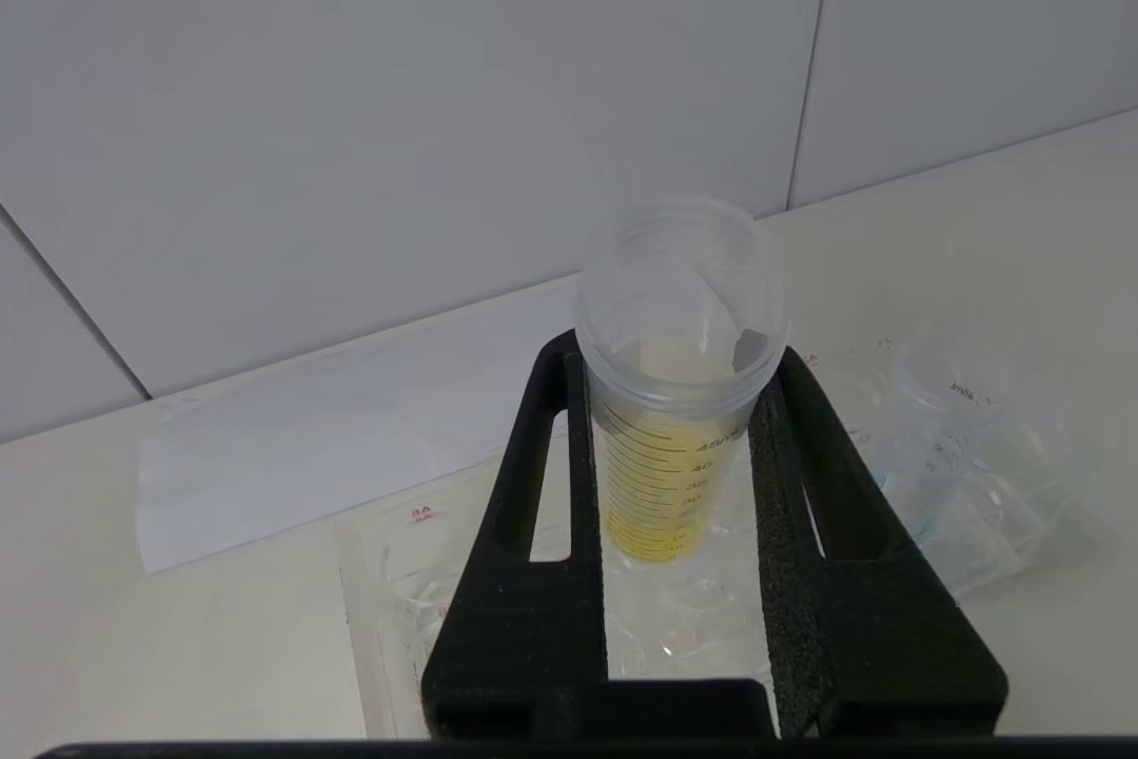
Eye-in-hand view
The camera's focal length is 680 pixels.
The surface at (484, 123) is 10.5 cm above the table.
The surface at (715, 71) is 10.5 cm above the table.
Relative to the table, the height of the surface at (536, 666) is 19.4 cm.
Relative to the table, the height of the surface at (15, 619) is 0.0 cm.
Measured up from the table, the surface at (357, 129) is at 11.6 cm.
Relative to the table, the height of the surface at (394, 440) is 0.0 cm.
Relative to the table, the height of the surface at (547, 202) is 5.1 cm.
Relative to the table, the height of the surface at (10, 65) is 16.7 cm.
